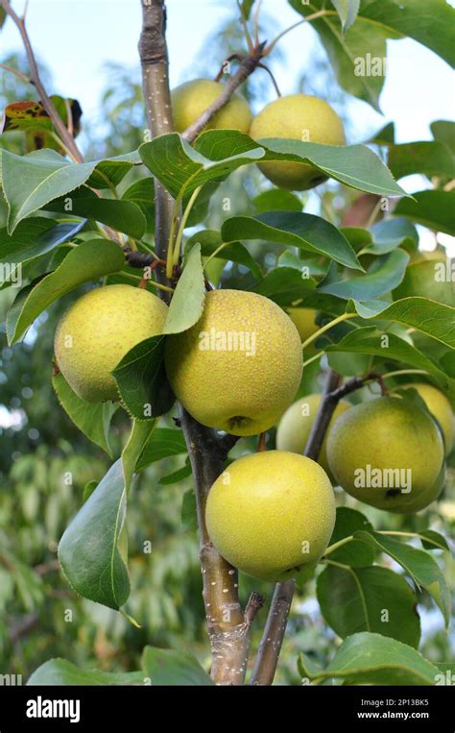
Q1. open gripper how much for the ripe pear at [236, 363]?
1) 3.7 cm
2) 7.6 cm
3) 15.6 cm
A1. 2

Q2. Pick the nearer of the ripe pear at [236, 363] and the fruit stem at [184, 225].
1) the fruit stem
2) the ripe pear
A2. 2

Q3. Before I go further, how long is the fruit stem at [184, 225]?
1) 10.4 cm
2) 4.9 cm
A3. 2

